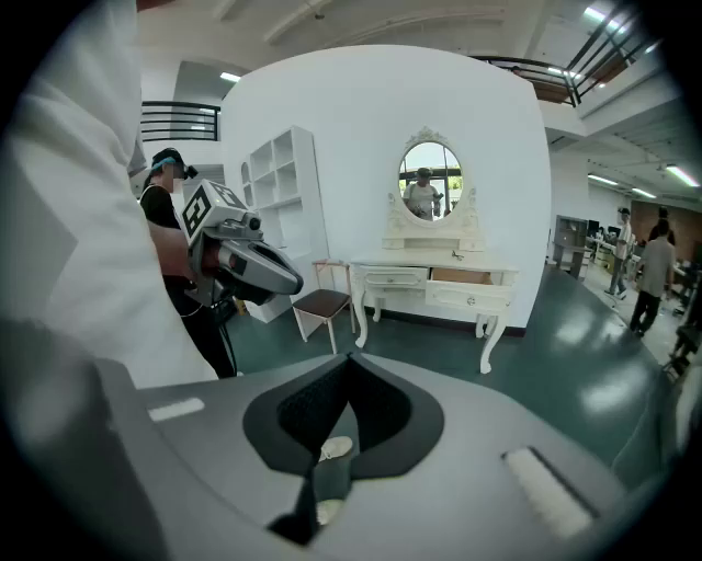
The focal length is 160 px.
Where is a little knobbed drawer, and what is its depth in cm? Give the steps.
Location: (378, 277)
Endpoints: (364, 277), (426, 278)
Apparent size = sqrt((426 - 364)**2 + (278 - 277)**2) = 62 px
Actual size ~ 36.4 cm
Distance from the camera = focal length * actual size / apparent size = 160 * 36.4 / 62 = 93.9 cm
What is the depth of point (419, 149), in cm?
95.6
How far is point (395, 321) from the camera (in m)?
1.617
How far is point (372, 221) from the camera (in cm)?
135.0
